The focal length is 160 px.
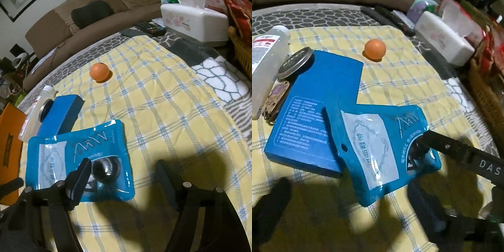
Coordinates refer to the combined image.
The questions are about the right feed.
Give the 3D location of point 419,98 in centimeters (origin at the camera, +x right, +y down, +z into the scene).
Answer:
(7.2, -4.6, 26.1)

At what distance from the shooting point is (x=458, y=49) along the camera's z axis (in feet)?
1.109

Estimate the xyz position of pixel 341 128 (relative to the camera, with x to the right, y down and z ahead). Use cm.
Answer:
(-3.2, 0.2, 13.4)

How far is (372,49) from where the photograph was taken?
9.88 inches

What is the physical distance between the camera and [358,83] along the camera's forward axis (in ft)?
0.634

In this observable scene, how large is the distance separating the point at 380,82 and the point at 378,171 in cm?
14.4

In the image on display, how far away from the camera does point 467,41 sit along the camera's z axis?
365 mm

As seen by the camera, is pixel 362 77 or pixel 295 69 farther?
pixel 362 77

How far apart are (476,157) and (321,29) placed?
0.332m

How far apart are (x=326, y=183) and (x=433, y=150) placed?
0.488 feet

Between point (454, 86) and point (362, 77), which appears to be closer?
point (362, 77)

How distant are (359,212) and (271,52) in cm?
21.6

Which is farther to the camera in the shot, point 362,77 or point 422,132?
point 362,77

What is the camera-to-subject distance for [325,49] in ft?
0.770

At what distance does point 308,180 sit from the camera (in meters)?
0.137

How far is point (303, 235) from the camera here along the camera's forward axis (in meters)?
0.107

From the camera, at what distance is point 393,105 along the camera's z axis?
0.226 m
